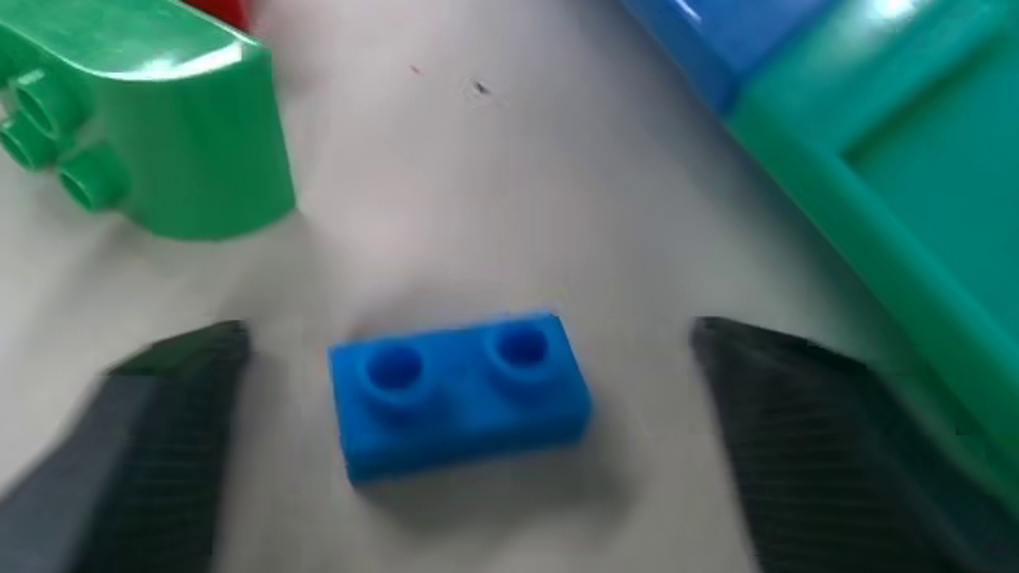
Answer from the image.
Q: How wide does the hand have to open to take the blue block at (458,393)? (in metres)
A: 0.017 metres
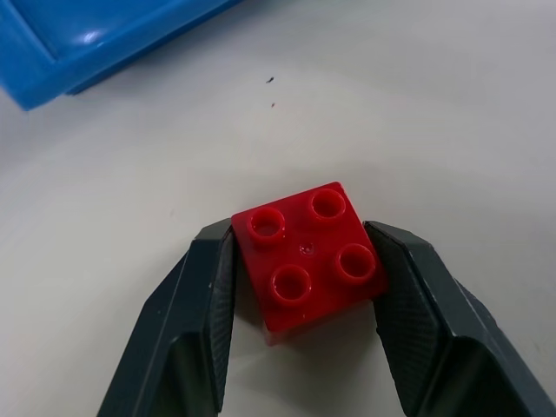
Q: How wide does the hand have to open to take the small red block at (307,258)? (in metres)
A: 0.033 metres
